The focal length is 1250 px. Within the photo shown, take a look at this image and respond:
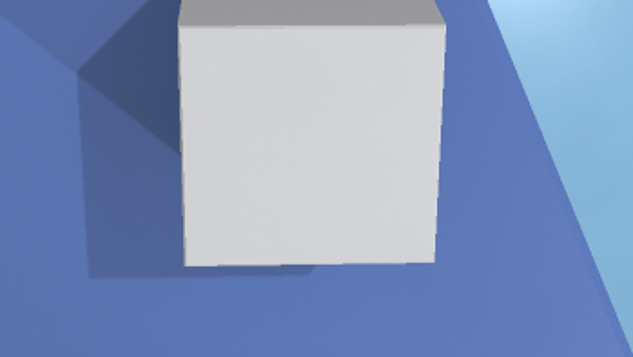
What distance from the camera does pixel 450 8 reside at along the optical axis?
22.6 centimetres

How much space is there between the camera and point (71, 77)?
0.747 feet

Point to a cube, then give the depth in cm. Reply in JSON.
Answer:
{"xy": [309, 113], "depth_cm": 19.0}

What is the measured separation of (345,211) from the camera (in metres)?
0.197

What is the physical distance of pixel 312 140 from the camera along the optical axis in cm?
19.2

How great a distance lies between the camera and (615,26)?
952mm

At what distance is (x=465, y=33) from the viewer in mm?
228
